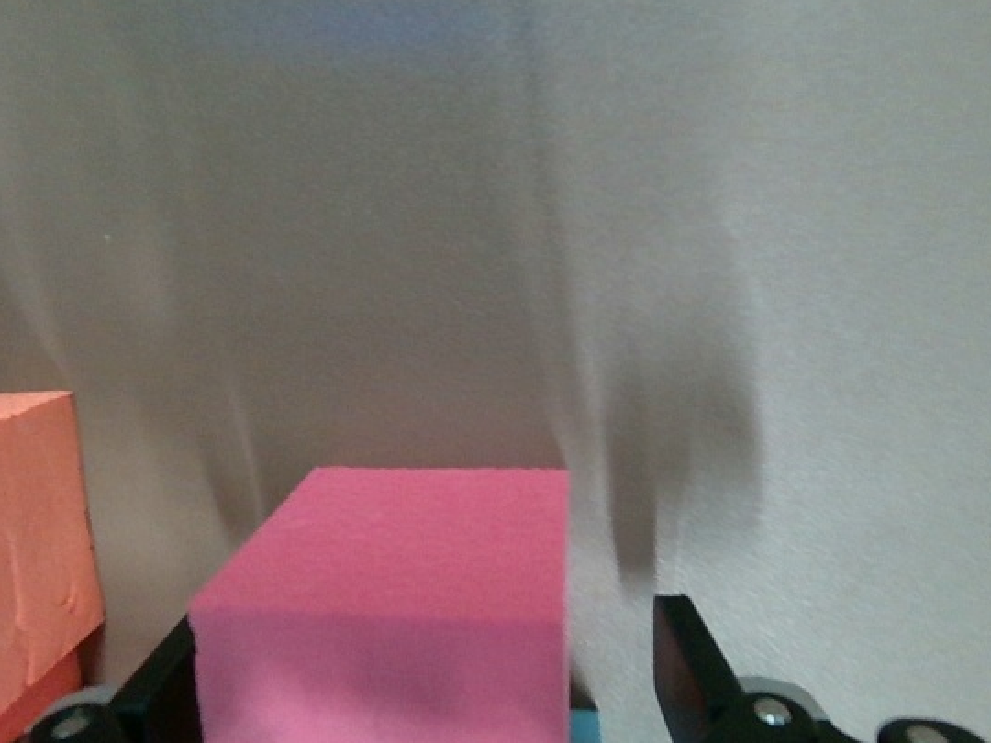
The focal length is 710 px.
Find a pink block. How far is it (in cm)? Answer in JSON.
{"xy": [380, 639], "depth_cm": 10.9}
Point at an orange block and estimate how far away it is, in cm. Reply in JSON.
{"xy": [0, 593], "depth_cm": 15.0}
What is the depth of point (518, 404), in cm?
16.1
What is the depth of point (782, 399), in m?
0.155
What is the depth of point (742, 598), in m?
0.164
